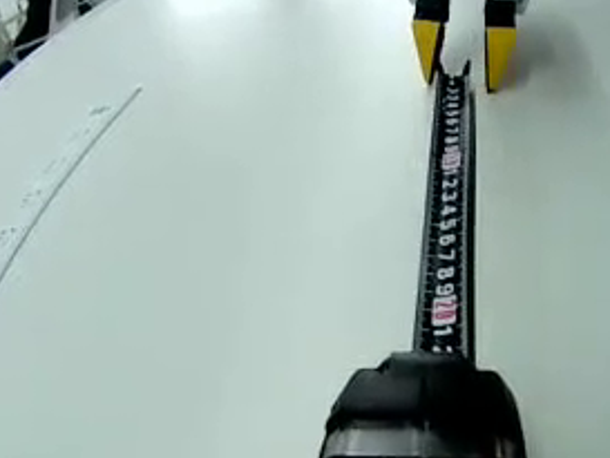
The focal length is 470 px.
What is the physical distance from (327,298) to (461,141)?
132 millimetres

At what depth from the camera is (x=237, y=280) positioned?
0.236m

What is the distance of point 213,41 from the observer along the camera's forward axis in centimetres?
52.9

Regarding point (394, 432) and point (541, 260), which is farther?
point (541, 260)

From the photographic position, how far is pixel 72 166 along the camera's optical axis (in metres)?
0.388

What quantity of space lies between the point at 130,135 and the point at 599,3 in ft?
1.851

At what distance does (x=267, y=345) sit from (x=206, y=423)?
0.043 m

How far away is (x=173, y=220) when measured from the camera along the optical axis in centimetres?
28.6

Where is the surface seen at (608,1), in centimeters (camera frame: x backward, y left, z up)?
(-49.2, -36.9, 33.8)

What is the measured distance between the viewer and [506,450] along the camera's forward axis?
0.078 m

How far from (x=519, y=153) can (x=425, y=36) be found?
120 mm

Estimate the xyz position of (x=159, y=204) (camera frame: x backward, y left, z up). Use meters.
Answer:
(-0.302, 0.096, 0.019)

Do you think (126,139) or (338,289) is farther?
(126,139)

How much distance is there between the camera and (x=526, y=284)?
195mm

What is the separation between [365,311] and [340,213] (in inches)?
2.64

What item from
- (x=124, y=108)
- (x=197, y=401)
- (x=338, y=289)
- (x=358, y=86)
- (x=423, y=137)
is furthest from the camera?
(x=124, y=108)

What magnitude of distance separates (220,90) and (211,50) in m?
0.128

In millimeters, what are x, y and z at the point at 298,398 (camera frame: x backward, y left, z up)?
(-182, 4, -67)

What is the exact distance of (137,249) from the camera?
0.905 feet

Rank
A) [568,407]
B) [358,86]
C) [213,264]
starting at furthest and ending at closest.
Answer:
[358,86] → [213,264] → [568,407]

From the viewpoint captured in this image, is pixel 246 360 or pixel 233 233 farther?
pixel 233 233

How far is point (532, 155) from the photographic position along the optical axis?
261 mm

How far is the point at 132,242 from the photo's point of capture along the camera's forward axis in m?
0.282
